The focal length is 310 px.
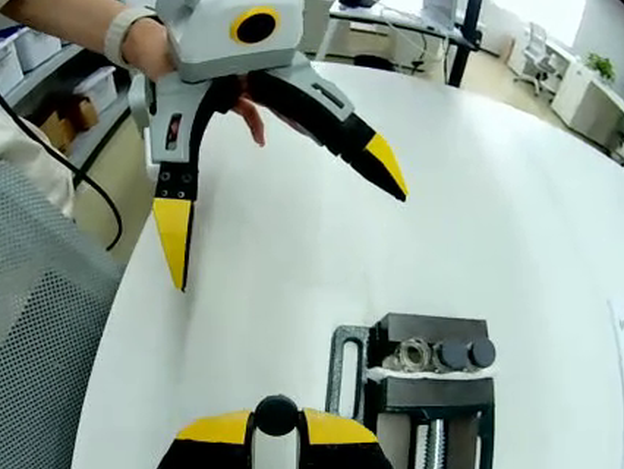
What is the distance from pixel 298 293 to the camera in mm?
244

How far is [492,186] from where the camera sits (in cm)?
35.7

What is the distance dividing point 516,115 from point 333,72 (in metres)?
0.399

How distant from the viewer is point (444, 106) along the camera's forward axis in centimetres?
47.7

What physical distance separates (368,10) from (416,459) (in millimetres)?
712

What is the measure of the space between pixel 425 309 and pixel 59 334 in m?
0.312

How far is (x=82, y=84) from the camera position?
1.334 metres

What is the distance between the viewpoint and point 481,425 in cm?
18.1

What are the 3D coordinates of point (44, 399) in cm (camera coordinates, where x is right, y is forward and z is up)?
(-21.5, 15.5, -13.2)

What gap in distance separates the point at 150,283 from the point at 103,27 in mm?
231

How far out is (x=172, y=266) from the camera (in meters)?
0.149

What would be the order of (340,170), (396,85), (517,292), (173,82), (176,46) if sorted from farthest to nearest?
1. (396,85)
2. (340,170)
3. (517,292)
4. (173,82)
5. (176,46)

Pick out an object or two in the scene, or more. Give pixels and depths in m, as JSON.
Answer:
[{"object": "small black rubber stopper", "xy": [277, 415], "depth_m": 0.109}]

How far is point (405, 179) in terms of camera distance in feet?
1.116

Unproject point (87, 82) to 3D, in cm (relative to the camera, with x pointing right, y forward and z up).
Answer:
(-129.5, 134.3, 96.9)

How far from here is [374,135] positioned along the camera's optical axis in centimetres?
20.6

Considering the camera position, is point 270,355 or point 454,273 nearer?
point 270,355
